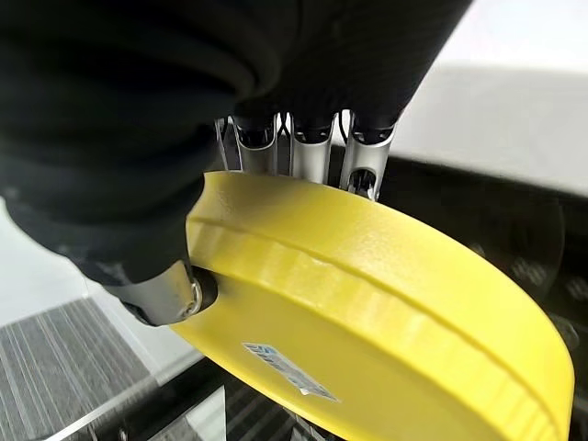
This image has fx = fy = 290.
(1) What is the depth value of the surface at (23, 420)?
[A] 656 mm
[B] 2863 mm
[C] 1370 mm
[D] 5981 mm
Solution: [A] 656 mm
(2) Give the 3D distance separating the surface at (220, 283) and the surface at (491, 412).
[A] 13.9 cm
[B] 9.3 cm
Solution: [B] 9.3 cm
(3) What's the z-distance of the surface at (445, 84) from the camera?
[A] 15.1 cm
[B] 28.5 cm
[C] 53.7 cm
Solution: [A] 15.1 cm
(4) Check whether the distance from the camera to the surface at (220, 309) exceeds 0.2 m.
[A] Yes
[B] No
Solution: [B] No
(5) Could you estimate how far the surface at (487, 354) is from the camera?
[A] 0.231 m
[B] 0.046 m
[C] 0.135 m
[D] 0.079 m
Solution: [D] 0.079 m
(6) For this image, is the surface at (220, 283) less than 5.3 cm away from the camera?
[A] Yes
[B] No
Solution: [B] No
